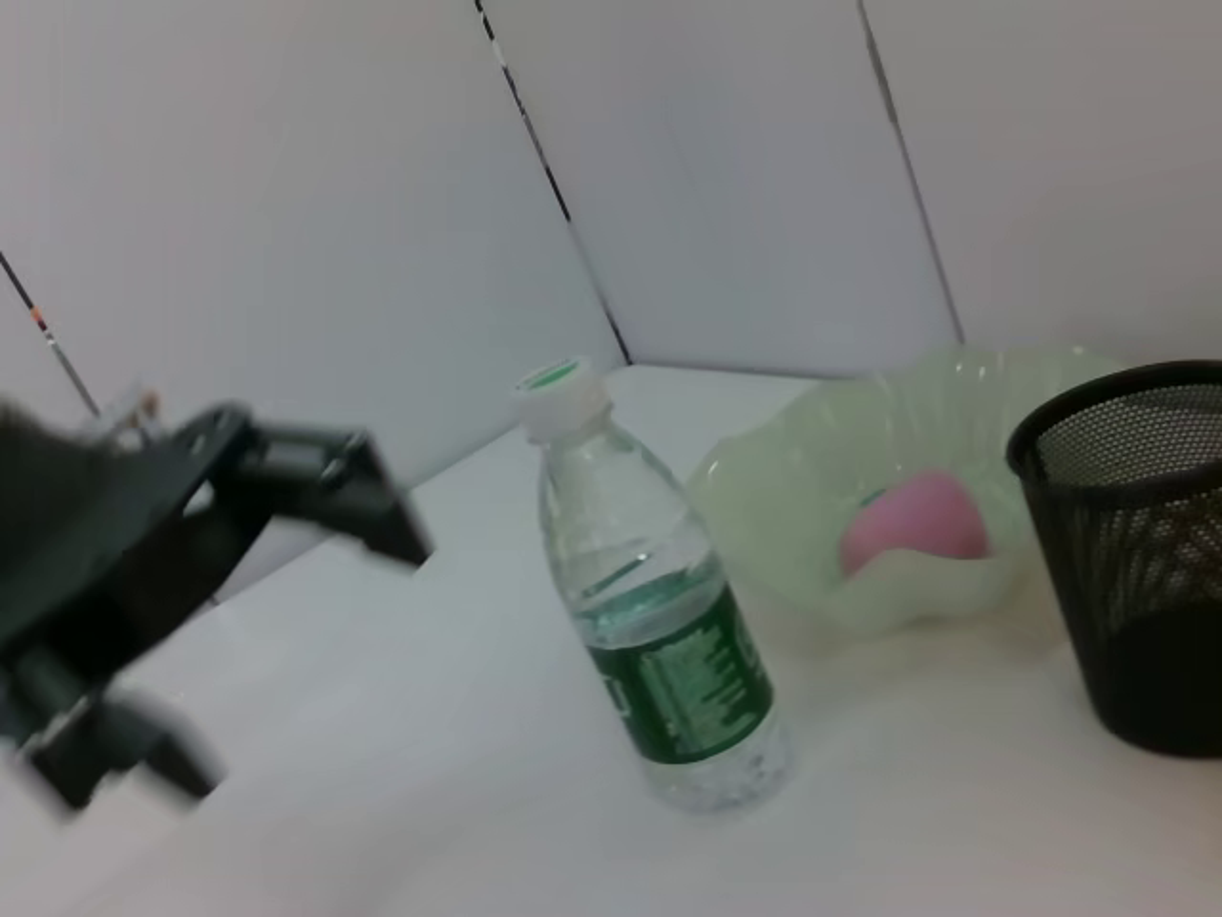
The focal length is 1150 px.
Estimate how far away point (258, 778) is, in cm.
60.9
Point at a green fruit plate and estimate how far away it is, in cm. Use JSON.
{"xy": [783, 505], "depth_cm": 59.3}
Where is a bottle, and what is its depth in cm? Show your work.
Location: (659, 612)
Endpoints: (542, 369), (742, 802)
Apparent size = √((742 - 542)² + (802 - 369)²) = 477 px
Physical size ≈ 17.8 cm
Distance = focal length · physical size / apparent size = 1150 · 17.8 / 477 = 42.9 cm
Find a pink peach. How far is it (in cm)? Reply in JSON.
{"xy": [917, 522], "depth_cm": 48.6}
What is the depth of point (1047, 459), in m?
0.40
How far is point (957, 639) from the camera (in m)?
0.48
